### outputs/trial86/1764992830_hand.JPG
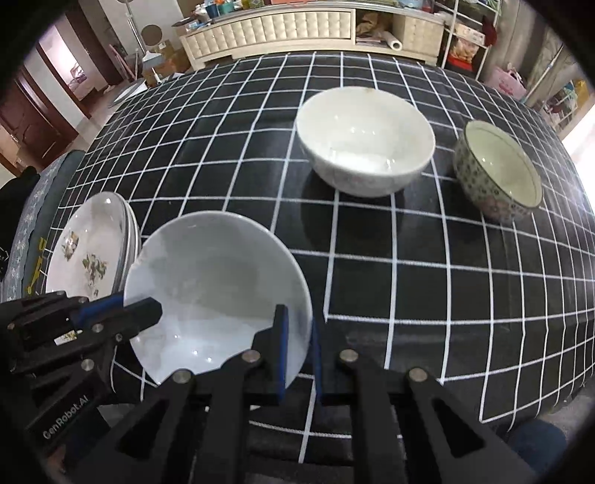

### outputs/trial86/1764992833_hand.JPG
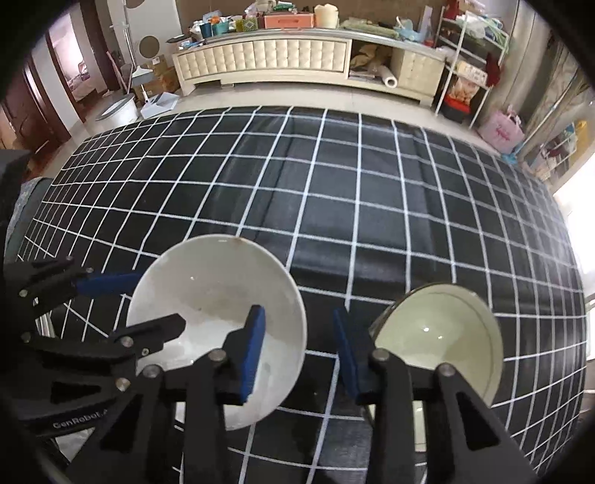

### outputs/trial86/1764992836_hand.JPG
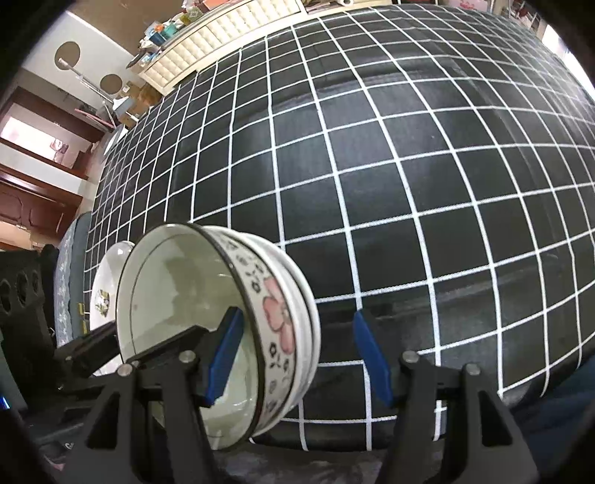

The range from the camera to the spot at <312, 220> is 16.1 cm.
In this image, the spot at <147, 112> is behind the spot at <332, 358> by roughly 21.1 cm.
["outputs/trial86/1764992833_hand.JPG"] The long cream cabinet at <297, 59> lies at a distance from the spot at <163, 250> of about 132.2 cm.
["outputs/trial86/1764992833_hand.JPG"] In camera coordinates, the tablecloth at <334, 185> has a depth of 20.9 cm.
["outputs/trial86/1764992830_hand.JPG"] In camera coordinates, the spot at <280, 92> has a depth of 24.4 cm.
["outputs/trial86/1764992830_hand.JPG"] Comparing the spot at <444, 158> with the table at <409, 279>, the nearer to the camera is the table at <409, 279>.
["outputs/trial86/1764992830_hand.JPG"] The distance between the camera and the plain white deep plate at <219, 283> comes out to 13.0 cm.
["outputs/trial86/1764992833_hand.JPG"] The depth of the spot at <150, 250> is 18.2 cm.
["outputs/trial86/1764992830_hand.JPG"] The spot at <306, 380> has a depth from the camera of 13.7 cm.
